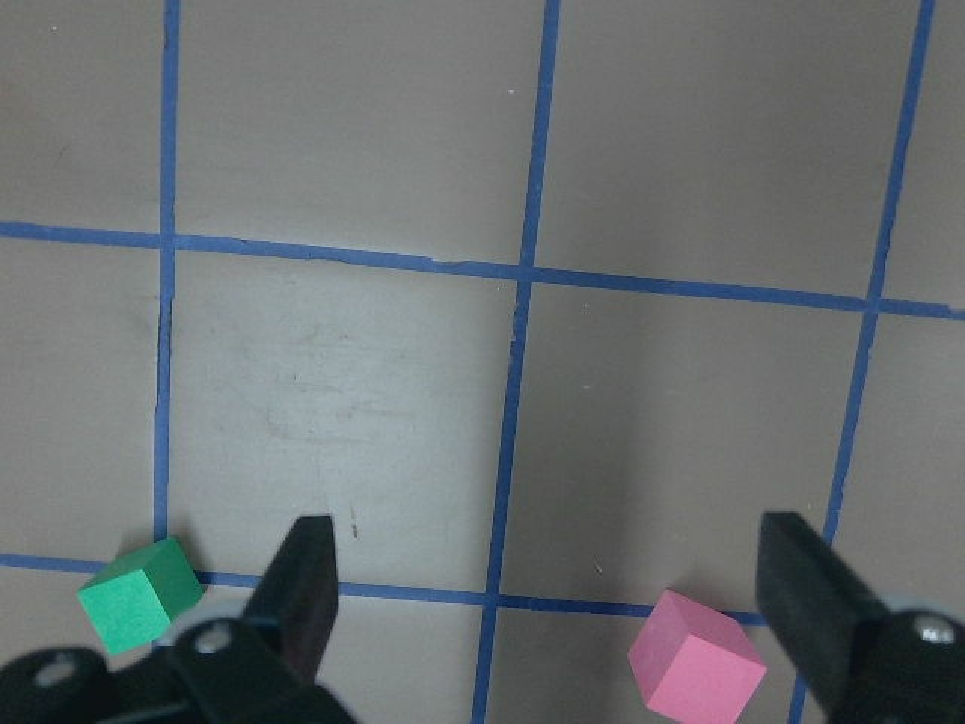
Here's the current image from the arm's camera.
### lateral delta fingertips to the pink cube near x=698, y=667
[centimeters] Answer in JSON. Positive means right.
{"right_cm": 11.7}

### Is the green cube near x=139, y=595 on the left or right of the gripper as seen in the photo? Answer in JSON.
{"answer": "left"}

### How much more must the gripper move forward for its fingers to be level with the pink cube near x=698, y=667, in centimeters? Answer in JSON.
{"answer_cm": 26.5}

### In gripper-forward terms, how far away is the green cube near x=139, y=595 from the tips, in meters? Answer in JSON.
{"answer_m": 0.256}

